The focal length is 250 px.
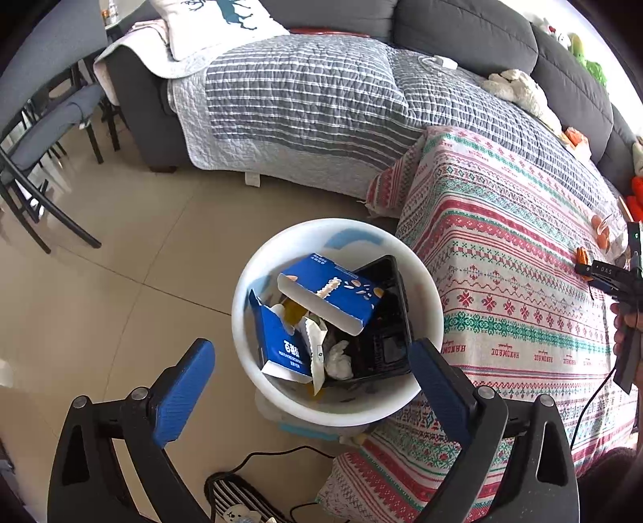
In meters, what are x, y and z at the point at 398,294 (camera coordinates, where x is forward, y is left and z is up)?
(0.210, -0.075, -0.021)

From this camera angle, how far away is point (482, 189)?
264mm

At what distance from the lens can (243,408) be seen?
41.4 centimetres

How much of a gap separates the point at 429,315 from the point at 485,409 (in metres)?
0.160

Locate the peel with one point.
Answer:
(582, 256)

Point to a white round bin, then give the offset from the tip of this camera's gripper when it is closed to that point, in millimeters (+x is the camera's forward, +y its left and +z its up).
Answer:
[426,290], offset (84, -105, 17)

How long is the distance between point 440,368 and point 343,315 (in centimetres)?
12.6

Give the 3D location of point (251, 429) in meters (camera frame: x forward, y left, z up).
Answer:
(0.396, 0.123, -0.308)

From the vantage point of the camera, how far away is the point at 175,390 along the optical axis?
0.069 meters

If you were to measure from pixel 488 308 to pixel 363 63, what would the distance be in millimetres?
465

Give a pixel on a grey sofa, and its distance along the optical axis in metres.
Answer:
(306, 101), 0.389 metres

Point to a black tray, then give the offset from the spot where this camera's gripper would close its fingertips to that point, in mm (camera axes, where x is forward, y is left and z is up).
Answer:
(386,322), offset (82, -65, -11)

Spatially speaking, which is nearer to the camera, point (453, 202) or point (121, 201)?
point (453, 202)

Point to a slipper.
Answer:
[241,499]

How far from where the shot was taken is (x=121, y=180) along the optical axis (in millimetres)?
677

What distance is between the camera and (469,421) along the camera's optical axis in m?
0.055

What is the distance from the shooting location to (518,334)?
0.584ft

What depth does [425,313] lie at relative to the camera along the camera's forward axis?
0.209 metres

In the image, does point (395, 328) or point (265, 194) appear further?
point (265, 194)

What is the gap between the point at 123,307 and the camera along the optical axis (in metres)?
0.478

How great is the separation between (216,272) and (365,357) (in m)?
0.432
